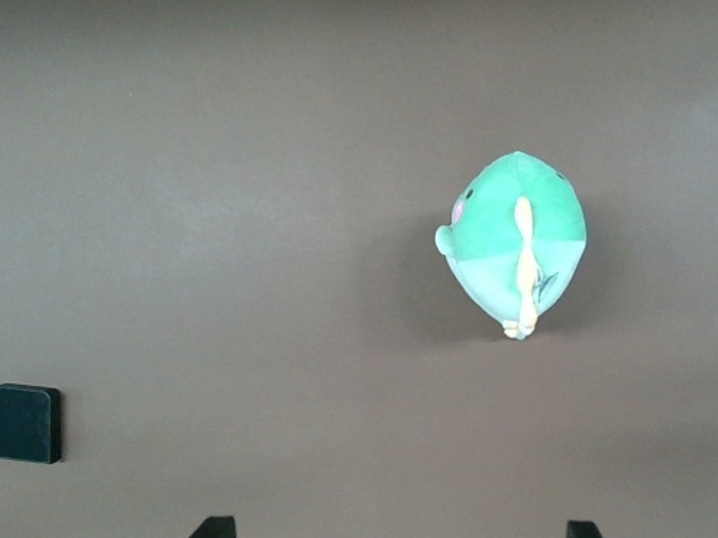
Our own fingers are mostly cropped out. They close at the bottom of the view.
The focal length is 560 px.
Q: What is the remaining forward travel for the fingers to reach the green dinosaur plush (centimeters)? Answer in a sentence.
A: To be level with the green dinosaur plush, the gripper must still advance 24.9 centimeters.
Q: To center the green dinosaur plush on the gripper's axis, what sideways and vertical motion is required (centimeters)? Answer in a sentence.
A: For the TCP to aim directly at the green dinosaur plush, the required in-plane correction is 6.3 centimeters right and 9.3 centimeters up.
